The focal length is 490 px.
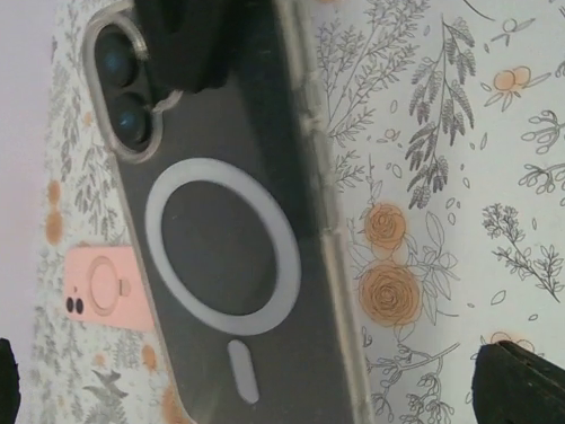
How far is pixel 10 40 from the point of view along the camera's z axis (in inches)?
20.26

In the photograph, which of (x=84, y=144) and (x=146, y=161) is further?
(x=84, y=144)

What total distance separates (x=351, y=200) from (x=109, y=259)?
255 mm

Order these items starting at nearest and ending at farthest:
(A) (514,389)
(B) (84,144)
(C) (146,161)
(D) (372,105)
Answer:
(A) (514,389) → (C) (146,161) → (D) (372,105) → (B) (84,144)

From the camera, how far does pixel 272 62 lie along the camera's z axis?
11.5 cm

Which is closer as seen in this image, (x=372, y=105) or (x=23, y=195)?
(x=372, y=105)

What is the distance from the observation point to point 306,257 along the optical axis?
131 millimetres

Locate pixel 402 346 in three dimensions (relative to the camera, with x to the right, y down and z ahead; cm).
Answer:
(7.0, 7.9, 29.9)

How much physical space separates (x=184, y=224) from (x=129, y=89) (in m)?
0.04

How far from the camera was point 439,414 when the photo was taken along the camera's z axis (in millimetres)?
286

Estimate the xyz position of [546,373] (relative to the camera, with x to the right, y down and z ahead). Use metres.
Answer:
(0.040, 0.025, 0.080)

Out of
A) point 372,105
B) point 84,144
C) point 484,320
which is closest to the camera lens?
point 484,320

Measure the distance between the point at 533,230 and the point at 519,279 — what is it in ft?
0.09

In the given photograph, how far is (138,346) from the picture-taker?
0.45 metres

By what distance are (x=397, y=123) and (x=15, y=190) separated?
0.45 metres

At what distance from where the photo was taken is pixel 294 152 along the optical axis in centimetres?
12.1

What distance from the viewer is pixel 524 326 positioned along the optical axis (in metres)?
0.26

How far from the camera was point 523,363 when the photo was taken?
8.4cm

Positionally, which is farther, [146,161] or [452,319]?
[452,319]

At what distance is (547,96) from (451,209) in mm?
74

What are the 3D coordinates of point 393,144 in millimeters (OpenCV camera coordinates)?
(66, -41, 303)

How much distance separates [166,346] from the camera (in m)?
0.18

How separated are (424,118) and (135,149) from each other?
195mm
